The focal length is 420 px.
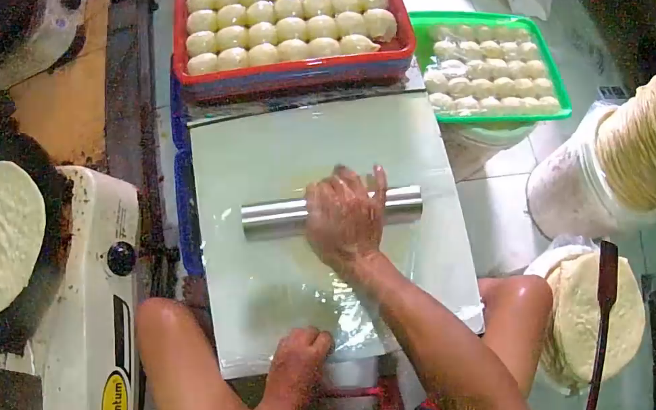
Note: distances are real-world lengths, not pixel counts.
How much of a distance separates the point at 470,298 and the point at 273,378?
0.999ft

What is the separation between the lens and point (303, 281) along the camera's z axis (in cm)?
59.1

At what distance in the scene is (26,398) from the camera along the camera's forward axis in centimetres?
43.8

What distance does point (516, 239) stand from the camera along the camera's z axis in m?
1.124

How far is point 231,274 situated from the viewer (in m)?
0.583

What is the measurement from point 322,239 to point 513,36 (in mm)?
685

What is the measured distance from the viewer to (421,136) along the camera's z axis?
2.185 ft

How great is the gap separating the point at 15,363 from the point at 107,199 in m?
0.292

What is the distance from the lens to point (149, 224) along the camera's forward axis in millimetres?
976

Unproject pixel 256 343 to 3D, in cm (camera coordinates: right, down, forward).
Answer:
(-10.1, 19.8, 56.4)

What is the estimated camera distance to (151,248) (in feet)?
3.127

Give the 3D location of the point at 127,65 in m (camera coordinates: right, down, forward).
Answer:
(-0.552, -0.416, 1.041)

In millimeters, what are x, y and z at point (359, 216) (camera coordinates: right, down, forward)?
(41, 14, 534)

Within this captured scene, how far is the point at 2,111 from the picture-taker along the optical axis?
60.1cm

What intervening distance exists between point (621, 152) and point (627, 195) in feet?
0.294

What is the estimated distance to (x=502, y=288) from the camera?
1.957 feet
